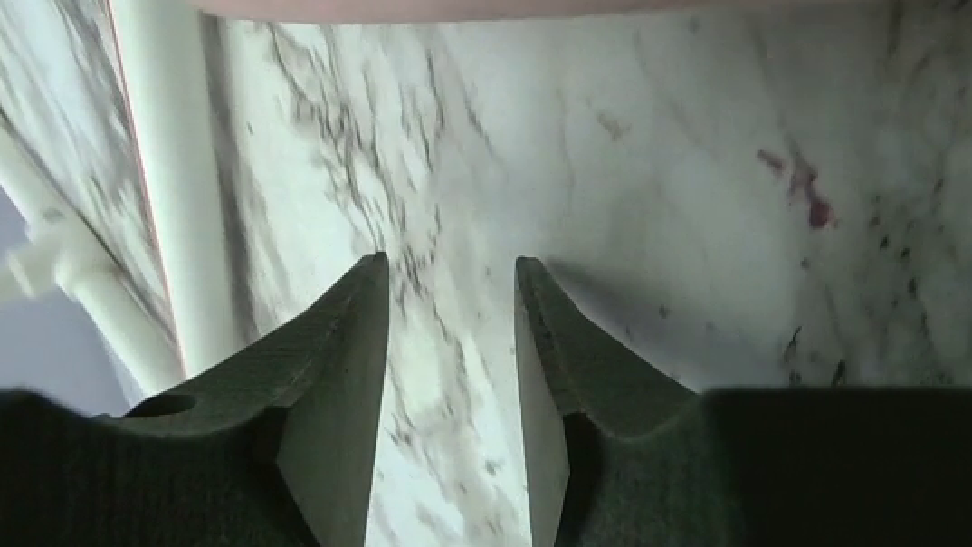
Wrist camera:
the white pipe at x=158, y=28 z distance from camera: 0.201 m
lateral correction for the white pipe at x=158, y=28: Left
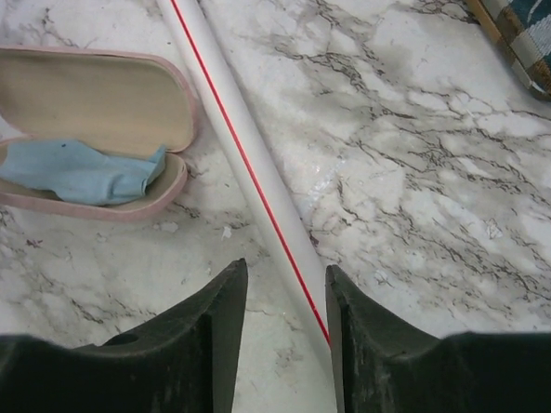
the pink case at x=124, y=102 z distance from camera: 0.257 m
lateral correction for the plaid case at x=544, y=37: Right
